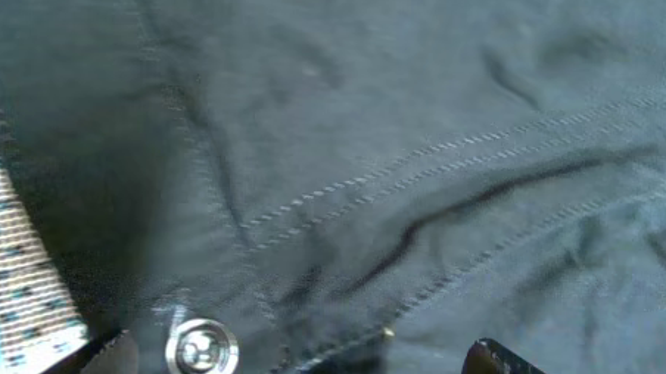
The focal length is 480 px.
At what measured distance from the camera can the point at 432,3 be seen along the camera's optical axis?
0.489 ft

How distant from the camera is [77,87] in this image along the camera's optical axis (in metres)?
0.110

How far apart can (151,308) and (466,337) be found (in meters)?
0.104

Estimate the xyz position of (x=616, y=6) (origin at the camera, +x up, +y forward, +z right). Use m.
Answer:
(0.067, 0.182, 0.105)

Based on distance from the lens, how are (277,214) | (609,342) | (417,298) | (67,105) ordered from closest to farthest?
1. (67,105)
2. (277,214)
3. (417,298)
4. (609,342)

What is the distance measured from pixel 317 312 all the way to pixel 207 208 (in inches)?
1.78

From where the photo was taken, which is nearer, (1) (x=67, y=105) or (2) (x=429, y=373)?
(1) (x=67, y=105)

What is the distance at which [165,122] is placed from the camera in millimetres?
119

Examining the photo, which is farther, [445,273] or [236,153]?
[445,273]

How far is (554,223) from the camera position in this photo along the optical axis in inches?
6.99

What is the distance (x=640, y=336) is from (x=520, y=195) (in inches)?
3.57

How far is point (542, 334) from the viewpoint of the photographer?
0.179 m

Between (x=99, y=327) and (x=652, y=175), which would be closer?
(x=99, y=327)

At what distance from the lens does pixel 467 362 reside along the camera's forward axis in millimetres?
96

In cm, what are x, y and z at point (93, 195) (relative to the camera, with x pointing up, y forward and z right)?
(-0.2, 11.3, -5.8)

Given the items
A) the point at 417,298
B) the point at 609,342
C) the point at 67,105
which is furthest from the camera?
the point at 609,342

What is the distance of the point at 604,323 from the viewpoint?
7.60 inches

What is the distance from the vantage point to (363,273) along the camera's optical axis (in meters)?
0.146

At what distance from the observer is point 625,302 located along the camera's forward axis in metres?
0.198

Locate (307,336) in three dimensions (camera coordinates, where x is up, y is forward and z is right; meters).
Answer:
(-0.044, 0.139, -0.008)

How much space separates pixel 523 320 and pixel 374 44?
0.111 metres

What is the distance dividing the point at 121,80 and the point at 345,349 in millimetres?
99

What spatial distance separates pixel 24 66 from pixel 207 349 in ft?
0.273
